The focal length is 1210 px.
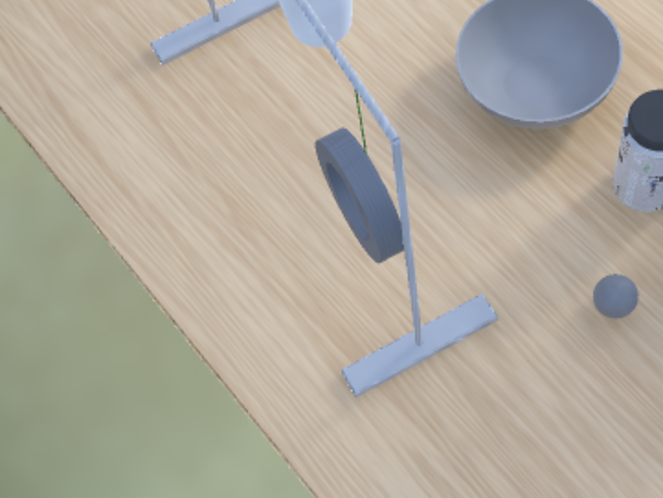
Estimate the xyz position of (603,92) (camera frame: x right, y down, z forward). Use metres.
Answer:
(0.281, -0.161, 1.261)

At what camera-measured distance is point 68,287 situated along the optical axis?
2262 millimetres

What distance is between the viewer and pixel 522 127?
1.250 m

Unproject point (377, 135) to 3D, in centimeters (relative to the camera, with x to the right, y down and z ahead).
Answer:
(4.9, -12.2, 130.8)

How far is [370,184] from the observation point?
959mm

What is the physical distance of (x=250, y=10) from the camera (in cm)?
138.7

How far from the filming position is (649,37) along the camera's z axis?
132.5cm

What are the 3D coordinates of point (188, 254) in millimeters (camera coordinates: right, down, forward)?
(-150, 6, 1268)

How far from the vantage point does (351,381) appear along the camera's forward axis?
1172 mm

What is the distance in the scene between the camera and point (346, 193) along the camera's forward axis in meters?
1.053

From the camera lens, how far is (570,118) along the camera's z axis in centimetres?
122.7

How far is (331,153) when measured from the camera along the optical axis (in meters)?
0.973
